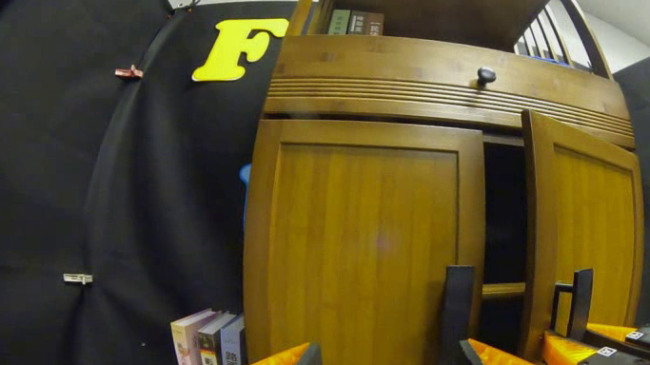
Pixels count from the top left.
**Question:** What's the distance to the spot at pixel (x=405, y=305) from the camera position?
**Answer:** around 30.6 cm

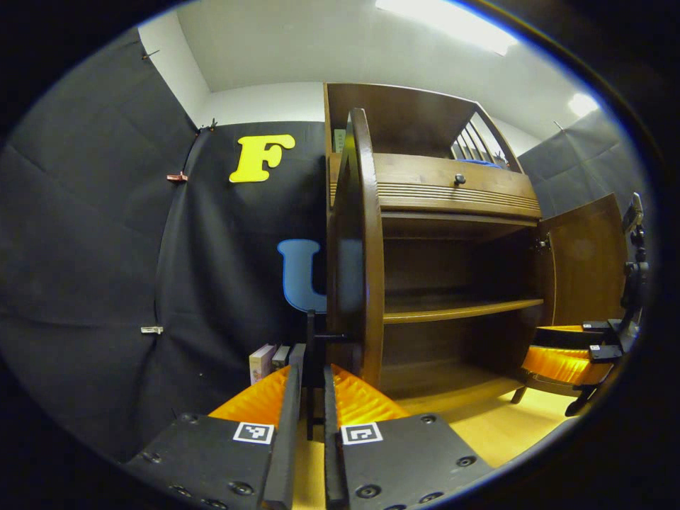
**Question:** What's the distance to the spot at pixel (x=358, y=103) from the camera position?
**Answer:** around 66.9 cm

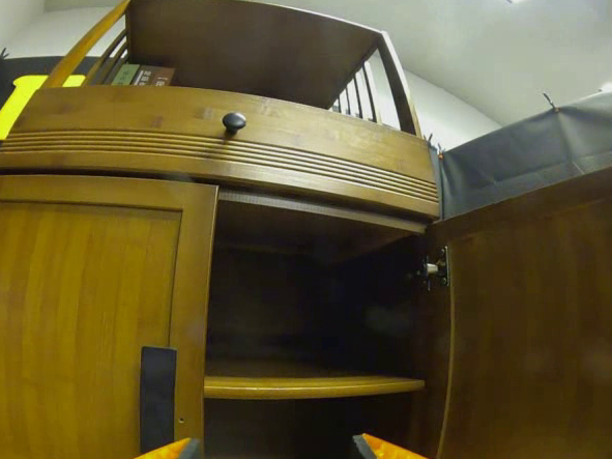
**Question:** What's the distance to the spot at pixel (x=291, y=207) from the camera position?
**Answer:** around 36.3 cm

